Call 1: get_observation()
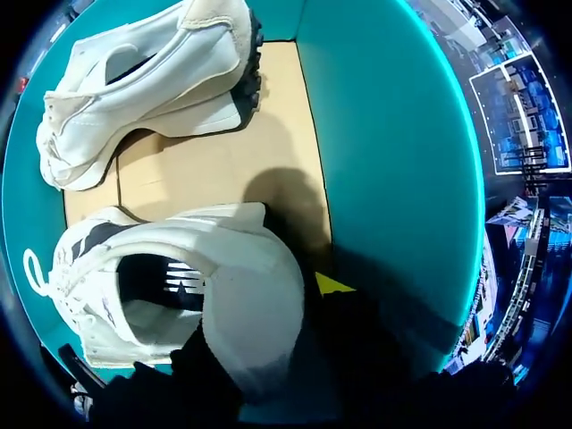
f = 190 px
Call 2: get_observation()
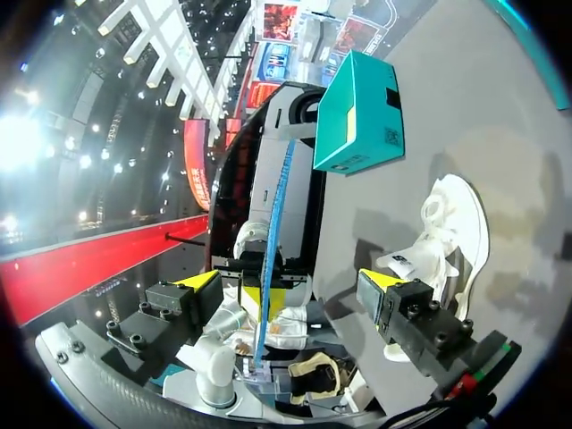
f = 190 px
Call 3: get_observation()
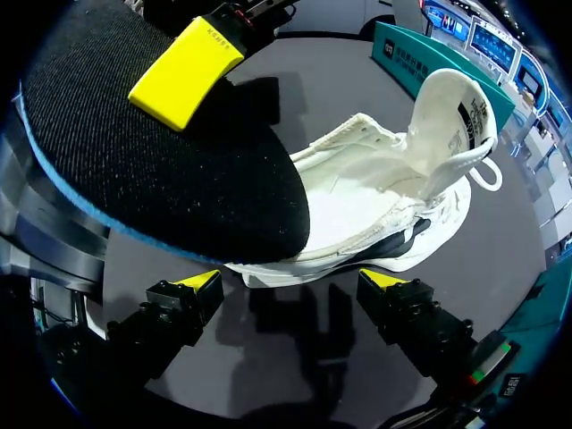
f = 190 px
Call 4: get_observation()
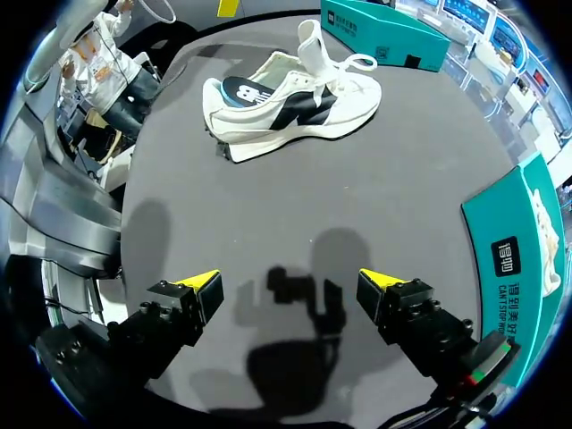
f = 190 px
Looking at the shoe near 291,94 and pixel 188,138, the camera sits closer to the shoe near 291,94.
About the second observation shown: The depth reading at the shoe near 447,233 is 18 cm.
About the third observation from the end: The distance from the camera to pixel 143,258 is 389 cm.
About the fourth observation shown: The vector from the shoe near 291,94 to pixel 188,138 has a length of 23 cm.
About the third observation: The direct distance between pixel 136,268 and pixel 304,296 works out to 23 cm.
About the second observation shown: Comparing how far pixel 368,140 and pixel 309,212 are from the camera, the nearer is pixel 368,140.
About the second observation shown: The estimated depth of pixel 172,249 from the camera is 491 cm.
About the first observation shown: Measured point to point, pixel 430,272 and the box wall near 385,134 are 6 cm apart.
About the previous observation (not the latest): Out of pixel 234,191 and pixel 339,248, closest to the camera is pixel 234,191.
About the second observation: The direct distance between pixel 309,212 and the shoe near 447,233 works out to 256 cm.
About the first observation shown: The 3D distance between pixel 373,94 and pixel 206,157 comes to 14 cm.
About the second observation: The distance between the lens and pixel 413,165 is 35 cm.
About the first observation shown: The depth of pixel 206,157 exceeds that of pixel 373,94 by 8 cm.
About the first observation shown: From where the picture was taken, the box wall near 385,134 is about 7 cm away.
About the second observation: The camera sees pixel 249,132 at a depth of 260 cm.
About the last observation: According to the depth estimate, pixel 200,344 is 19 cm from the camera.
